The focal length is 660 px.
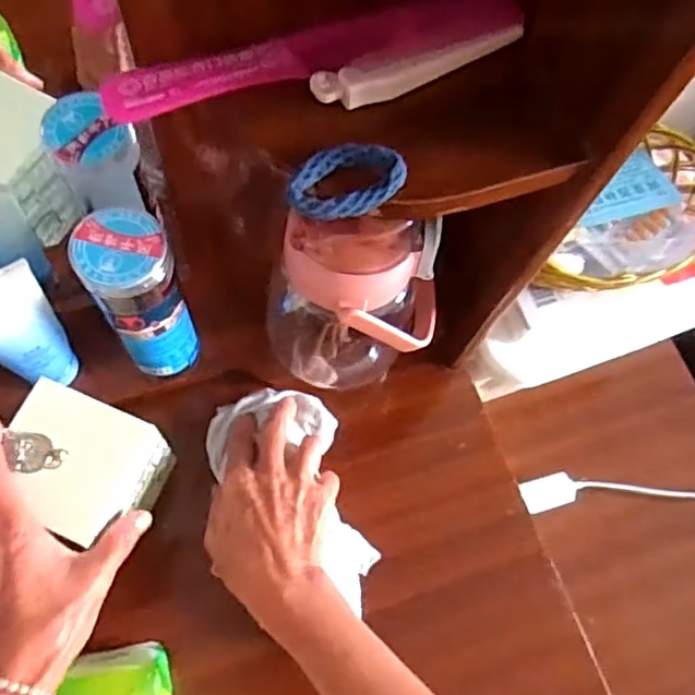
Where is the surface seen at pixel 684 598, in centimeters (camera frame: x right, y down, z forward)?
(33.2, 24.7, 65.5)

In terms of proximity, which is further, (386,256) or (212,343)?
(212,343)

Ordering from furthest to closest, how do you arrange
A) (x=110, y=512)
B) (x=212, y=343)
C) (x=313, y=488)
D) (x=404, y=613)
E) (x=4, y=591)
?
(x=212, y=343) → (x=404, y=613) → (x=313, y=488) → (x=110, y=512) → (x=4, y=591)

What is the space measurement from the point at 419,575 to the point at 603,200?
323mm

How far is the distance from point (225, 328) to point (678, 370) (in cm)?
51.1

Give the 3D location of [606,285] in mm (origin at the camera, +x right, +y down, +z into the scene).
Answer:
(189, -46, 484)

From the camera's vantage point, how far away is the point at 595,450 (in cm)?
70.8

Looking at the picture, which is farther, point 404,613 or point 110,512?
point 404,613

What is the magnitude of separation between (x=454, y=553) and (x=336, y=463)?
11.5 centimetres

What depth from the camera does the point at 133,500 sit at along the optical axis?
0.43 metres

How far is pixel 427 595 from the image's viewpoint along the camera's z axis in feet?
1.62

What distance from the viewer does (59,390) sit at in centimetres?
41.6

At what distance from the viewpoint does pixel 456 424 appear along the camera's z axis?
1.802 ft

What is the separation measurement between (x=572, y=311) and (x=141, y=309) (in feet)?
1.35

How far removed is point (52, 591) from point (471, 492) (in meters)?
0.31

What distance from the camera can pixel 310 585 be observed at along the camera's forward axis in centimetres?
39.3

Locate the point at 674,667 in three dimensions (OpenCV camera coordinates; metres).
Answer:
(0.317, 0.310, 0.646)

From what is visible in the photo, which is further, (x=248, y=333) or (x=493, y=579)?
(x=248, y=333)

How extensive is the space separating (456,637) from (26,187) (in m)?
0.46

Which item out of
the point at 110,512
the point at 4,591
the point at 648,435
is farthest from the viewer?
the point at 648,435

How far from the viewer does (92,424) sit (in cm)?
40.8

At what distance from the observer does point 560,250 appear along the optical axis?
48.5 centimetres

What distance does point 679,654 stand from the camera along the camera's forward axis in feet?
2.12
